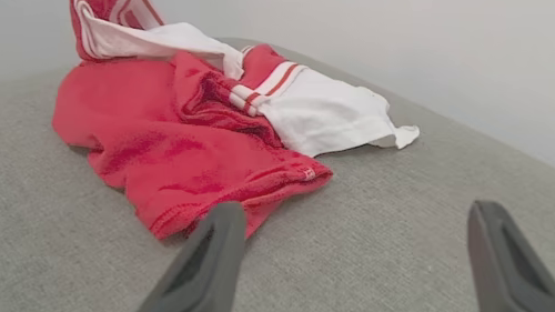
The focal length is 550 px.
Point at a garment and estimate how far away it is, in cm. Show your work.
Pixel: (187, 152)
Opposite edges: (130, 202), (230, 91)
Size in the image = sqrt((230 - 130)^2 + (202 - 91)^2) = 149 px
Physical size: about 9.0 cm
Depth = focal length * physical size / size in the image = 550 * 9.0 / 149 = 33.2 cm
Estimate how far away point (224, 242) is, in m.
0.098
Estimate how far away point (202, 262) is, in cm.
9.4
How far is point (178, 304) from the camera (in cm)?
8.5
